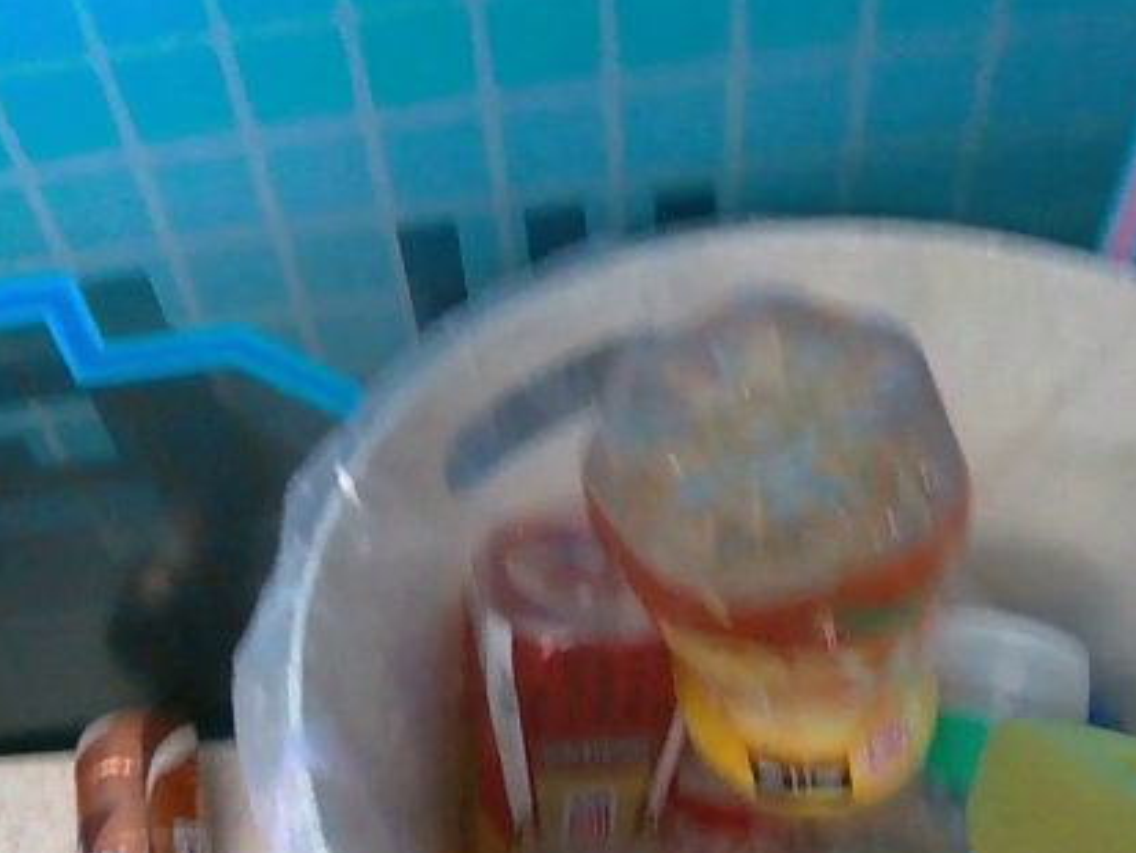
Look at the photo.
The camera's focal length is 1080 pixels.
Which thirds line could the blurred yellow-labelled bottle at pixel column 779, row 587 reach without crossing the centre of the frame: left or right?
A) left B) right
B
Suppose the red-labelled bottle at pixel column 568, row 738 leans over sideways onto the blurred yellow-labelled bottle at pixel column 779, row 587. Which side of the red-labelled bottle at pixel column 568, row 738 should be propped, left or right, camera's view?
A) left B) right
B
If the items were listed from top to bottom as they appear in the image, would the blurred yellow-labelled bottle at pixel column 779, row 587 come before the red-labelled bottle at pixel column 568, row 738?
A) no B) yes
B
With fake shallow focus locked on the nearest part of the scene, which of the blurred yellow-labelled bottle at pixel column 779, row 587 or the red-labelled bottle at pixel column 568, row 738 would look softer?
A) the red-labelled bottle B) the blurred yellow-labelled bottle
A
